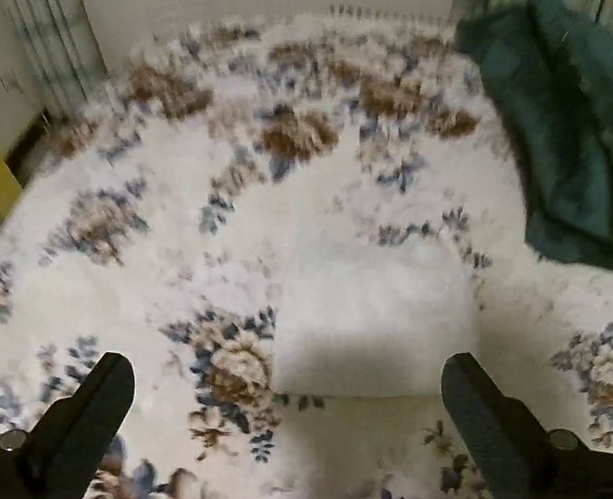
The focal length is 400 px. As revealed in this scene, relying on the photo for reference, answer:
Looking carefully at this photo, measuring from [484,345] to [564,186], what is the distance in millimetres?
270

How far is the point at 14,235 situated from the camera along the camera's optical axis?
67.7 cm

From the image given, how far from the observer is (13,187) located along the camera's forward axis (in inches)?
48.09

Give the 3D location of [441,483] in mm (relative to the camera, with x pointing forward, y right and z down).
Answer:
(406, 167, 283)

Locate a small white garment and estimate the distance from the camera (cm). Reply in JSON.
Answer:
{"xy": [370, 321], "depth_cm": 47.6}

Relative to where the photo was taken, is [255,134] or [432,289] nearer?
[432,289]

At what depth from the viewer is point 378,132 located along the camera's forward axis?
0.771 m

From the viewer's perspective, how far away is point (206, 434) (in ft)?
1.466

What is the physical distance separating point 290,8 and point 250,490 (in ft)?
4.850

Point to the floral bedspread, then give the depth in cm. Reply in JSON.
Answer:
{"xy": [217, 203], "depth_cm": 67.5}

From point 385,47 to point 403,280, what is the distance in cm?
75.3

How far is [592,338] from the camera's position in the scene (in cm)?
51.1

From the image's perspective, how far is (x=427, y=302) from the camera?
47.8cm

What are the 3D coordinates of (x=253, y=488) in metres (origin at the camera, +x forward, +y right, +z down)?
(0.408, -0.059, 0.281)

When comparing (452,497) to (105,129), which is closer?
(452,497)

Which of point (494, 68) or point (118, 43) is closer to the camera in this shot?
point (494, 68)

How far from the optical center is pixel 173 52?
3.387 ft

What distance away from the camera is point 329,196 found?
678mm

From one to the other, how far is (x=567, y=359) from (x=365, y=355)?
1.075 feet
